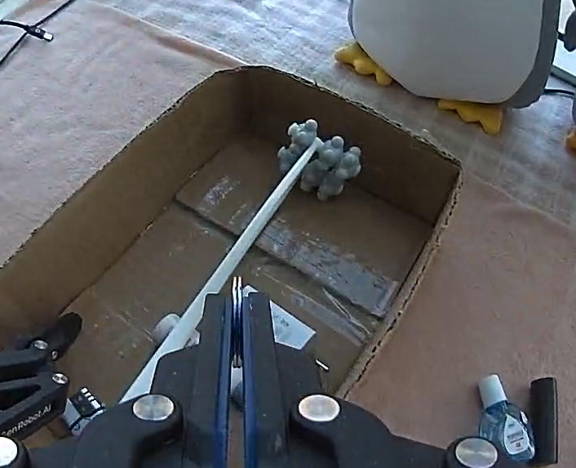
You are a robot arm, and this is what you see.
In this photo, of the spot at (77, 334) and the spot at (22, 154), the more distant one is the spot at (22, 154).
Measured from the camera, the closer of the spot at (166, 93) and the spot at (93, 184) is the spot at (93, 184).
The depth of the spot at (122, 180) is 28 cm.
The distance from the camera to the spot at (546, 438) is 24 cm.
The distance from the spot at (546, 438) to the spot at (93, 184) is 29 cm.
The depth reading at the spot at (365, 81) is 41 cm.
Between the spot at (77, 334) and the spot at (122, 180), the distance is 9 cm.
